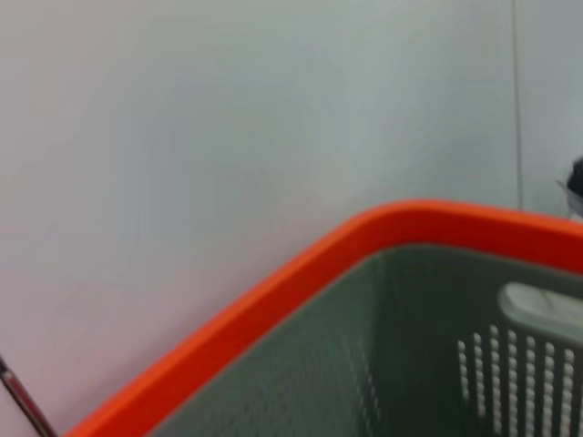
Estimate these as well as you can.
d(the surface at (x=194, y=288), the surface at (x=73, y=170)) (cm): 8.9
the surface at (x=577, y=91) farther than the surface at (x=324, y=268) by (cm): 22.7
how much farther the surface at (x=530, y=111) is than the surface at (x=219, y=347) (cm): 20.2
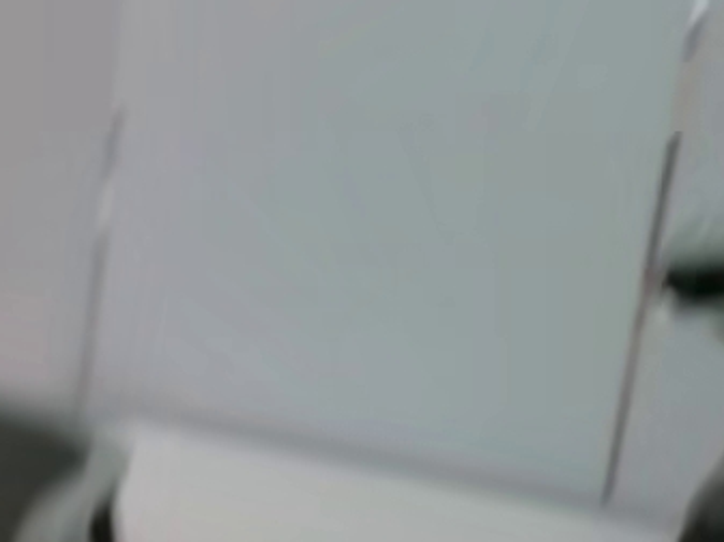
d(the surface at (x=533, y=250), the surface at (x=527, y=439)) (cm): 13.7
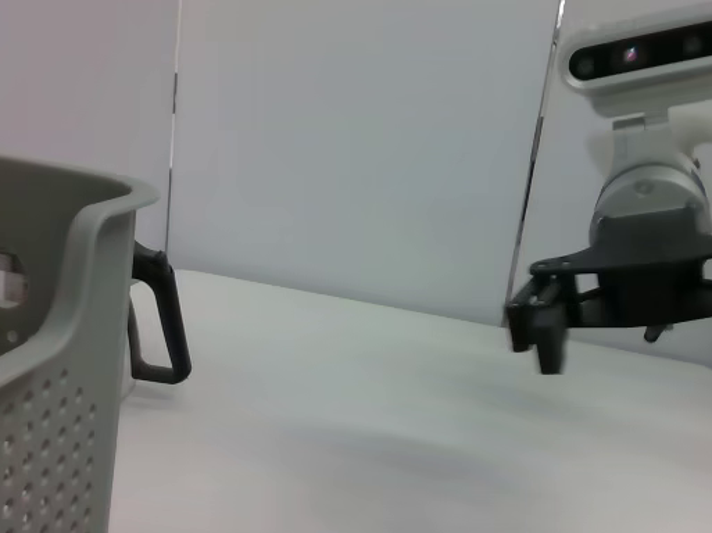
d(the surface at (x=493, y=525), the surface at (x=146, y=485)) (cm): 20.2
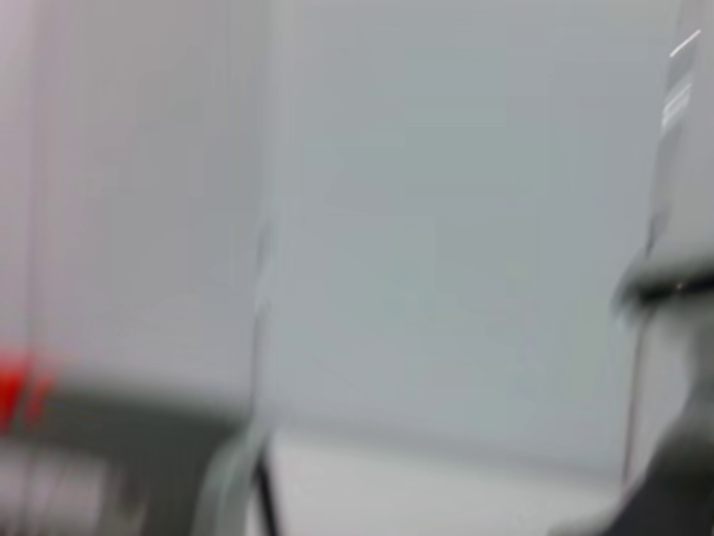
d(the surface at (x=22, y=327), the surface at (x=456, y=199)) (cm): 46.2
